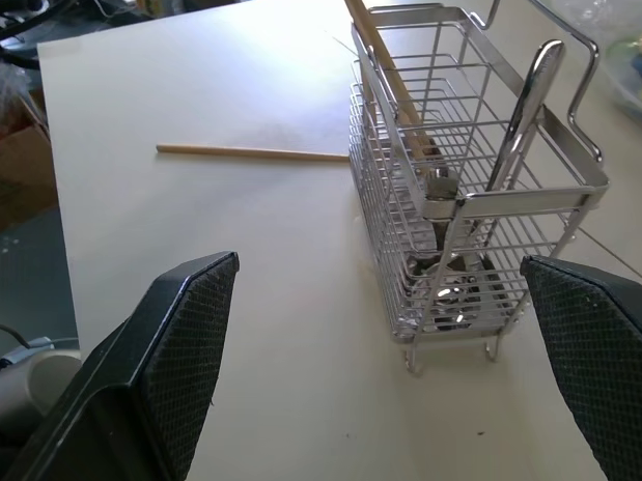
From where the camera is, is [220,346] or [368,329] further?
[368,329]

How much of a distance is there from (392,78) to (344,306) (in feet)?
0.537

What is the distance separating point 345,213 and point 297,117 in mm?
157

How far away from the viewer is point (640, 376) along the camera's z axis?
0.064m

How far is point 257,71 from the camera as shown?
532mm

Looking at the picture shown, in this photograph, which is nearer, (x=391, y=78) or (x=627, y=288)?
(x=627, y=288)

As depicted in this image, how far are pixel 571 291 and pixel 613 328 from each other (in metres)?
0.014

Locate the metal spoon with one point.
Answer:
[523, 114]

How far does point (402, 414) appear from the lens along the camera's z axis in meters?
0.244

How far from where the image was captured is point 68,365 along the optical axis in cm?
42.5

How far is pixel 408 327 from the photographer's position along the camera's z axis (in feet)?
0.857

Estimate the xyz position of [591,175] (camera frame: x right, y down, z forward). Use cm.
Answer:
(11.8, -2.8, 17.8)

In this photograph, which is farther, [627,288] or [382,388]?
[382,388]

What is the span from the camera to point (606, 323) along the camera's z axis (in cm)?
7.1

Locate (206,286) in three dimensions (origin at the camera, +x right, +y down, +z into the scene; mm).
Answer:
(-23, 9, 82)

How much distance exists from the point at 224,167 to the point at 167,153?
70 millimetres

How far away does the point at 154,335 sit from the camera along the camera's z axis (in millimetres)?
63

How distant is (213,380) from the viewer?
3.29 inches
